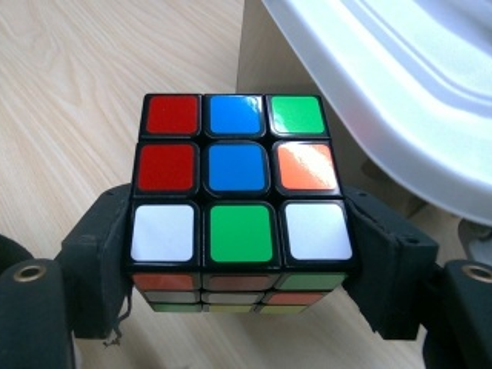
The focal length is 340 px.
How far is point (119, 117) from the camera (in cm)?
27.9
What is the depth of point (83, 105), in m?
0.285
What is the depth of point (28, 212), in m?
0.221
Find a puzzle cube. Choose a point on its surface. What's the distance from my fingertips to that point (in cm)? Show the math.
Where the fingertips would meet: pixel (230, 203), depth ≈ 11.2 cm
Puzzle cube: pixel (242, 249), depth ≈ 7.0 cm
Forward = object depth - fingertip depth = 7.0 - 11.2 = -4.2 cm
Right of the fingertips ≈ -0.1 cm
Down from the fingertips ≈ 0.7 cm
Total distance = √(forward² + right² + down²) = √((-4.2)² + (-0.1)² + 0.7²) = 4.3 cm
